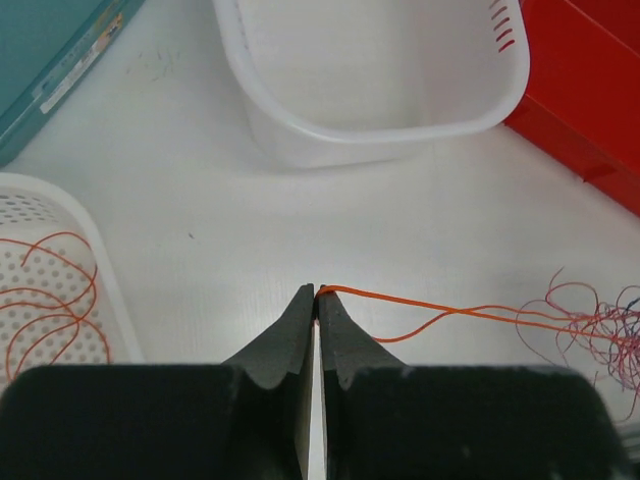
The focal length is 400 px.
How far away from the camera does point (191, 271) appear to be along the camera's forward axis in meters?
0.41

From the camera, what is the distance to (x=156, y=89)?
0.44 m

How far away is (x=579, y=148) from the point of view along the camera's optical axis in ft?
1.69

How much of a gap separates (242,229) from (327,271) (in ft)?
0.35

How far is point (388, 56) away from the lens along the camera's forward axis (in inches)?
20.56

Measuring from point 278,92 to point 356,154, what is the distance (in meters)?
0.13

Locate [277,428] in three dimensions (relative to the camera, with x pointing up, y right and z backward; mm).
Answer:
(-24, -6, -50)

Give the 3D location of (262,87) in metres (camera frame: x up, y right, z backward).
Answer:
(0.119, -0.047, -0.311)

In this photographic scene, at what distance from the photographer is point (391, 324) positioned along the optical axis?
0.46 m

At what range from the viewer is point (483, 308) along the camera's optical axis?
0.49 metres

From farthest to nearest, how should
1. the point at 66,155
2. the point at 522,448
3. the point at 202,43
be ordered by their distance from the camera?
the point at 202,43
the point at 66,155
the point at 522,448

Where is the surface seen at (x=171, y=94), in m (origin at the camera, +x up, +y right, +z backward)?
(0.164, -0.169, -0.446)

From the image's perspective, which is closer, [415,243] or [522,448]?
[522,448]

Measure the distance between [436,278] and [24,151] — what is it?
47.1 cm

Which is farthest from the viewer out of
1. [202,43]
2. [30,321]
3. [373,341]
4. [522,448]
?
[202,43]

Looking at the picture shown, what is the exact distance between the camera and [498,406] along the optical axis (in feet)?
0.10

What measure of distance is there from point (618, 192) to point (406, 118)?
320 millimetres

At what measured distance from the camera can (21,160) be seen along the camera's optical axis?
392mm

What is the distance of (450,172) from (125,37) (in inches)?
16.52

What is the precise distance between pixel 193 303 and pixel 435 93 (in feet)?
1.24

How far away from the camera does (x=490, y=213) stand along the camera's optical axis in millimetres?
523

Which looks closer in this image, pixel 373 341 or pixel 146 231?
pixel 373 341
